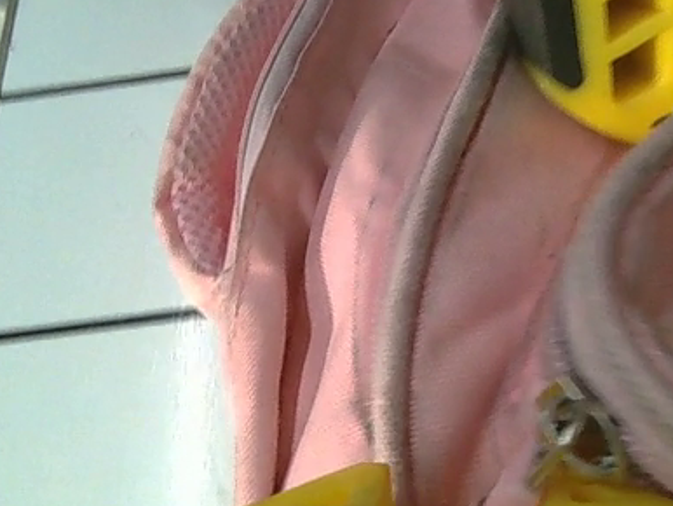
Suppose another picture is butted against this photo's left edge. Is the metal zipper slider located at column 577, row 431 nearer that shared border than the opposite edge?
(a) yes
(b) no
b
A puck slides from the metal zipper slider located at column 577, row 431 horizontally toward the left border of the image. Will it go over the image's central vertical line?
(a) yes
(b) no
a
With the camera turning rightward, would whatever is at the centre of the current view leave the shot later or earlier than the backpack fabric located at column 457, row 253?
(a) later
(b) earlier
b
